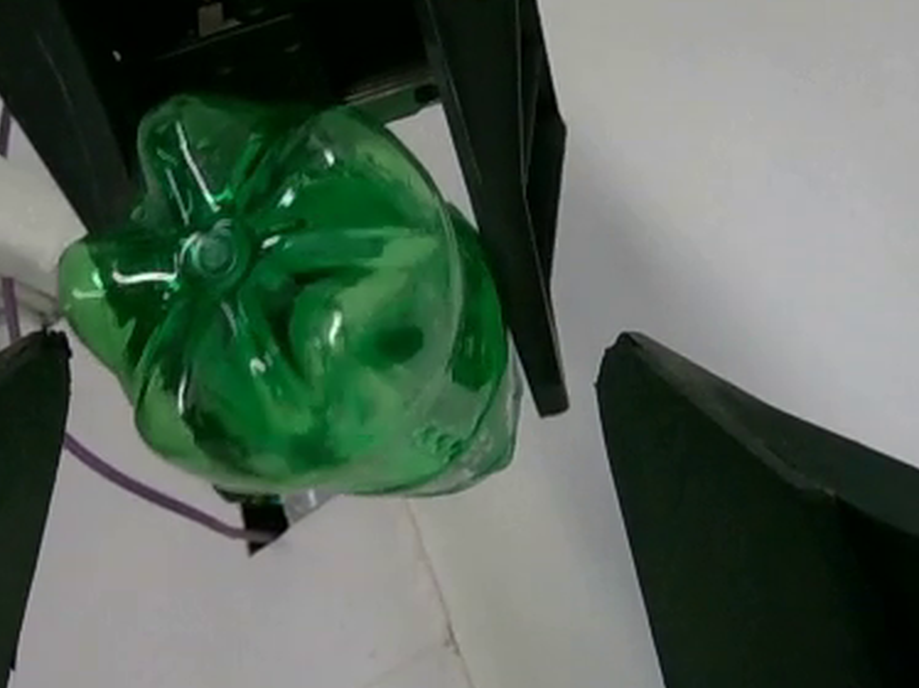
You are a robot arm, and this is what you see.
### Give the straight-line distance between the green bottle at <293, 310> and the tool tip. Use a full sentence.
The distance from the fingertips to the green bottle at <293, 310> is 1.8 cm.

